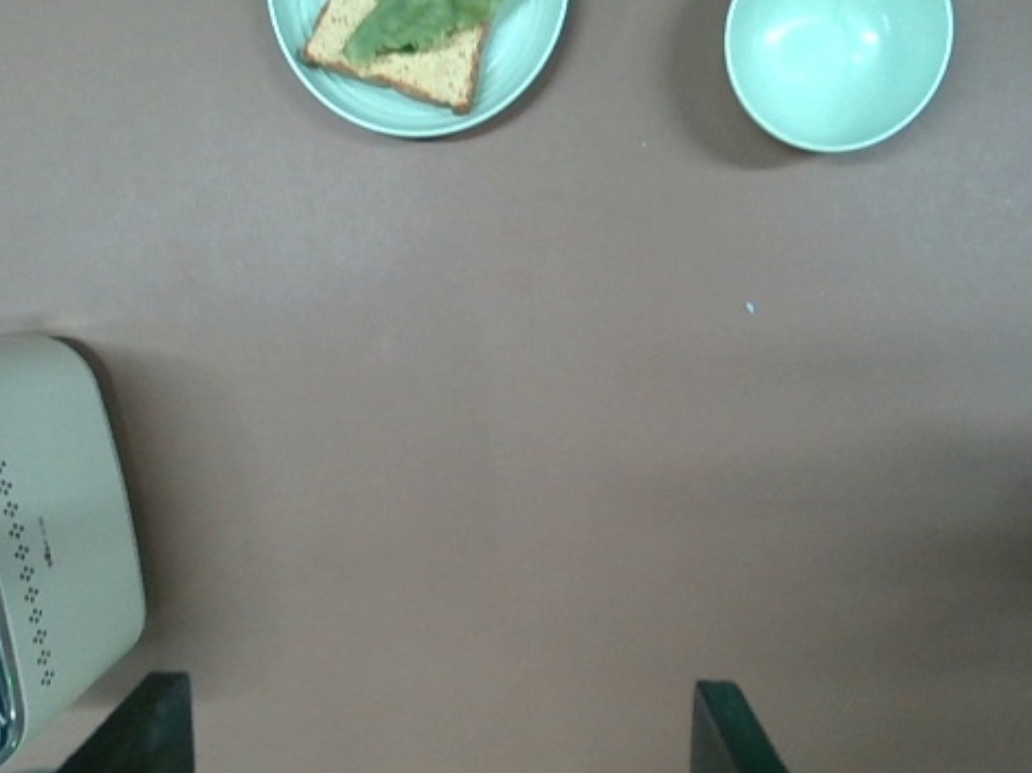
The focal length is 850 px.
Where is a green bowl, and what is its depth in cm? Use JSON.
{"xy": [837, 27], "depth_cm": 54.5}
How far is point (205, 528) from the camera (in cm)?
63.9
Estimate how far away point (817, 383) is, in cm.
59.3
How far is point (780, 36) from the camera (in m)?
0.548
